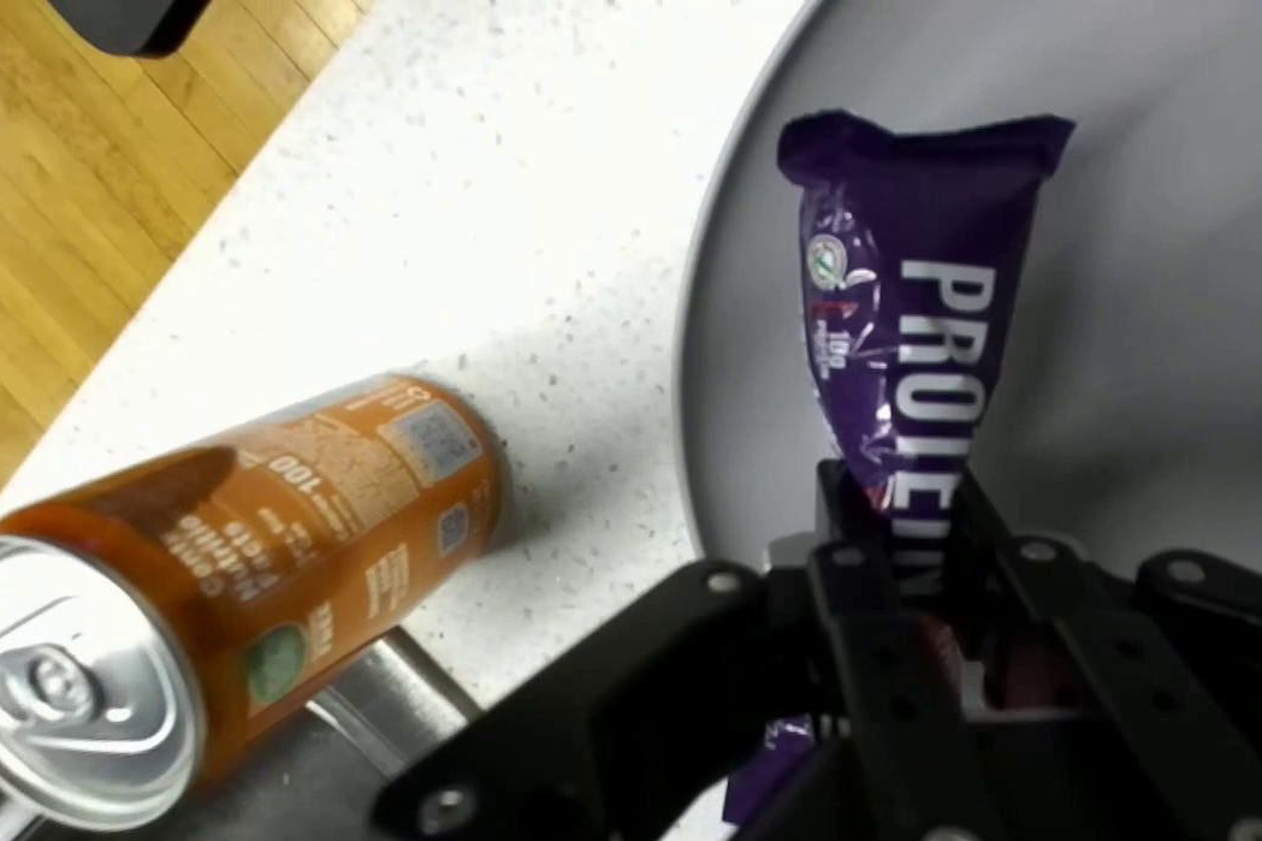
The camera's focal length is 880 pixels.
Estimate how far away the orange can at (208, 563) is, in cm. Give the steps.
True span ~ 5.3 cm
Opposite edges: (143, 463), (302, 705)
Span in pixels = sqrt((302 - 143)**2 + (705 - 463)**2) = 290 px
Distance = focal length * true span / span in pixels = 880 * 5.3 / 290 = 16.1 cm
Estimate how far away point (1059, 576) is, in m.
0.12
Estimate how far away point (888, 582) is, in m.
0.12
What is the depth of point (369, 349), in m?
0.23
